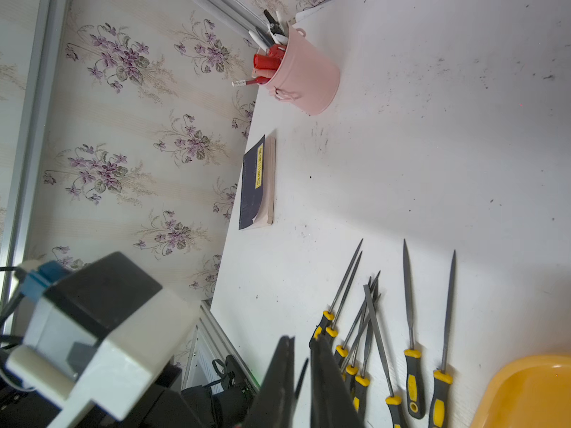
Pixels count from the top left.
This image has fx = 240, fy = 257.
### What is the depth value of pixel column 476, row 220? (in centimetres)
In camera coordinates, pixel column 476, row 220 has a depth of 23.3 cm.

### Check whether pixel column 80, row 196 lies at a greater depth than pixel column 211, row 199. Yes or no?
no

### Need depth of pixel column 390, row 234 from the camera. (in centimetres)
The z-distance from the camera to pixel column 390, row 234 is 30.2 cm.

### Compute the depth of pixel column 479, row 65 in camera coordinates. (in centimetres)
The estimated depth of pixel column 479, row 65 from the camera is 25.0 cm.

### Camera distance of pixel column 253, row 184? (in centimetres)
Pixel column 253, row 184 has a depth from the camera of 54.0 cm.

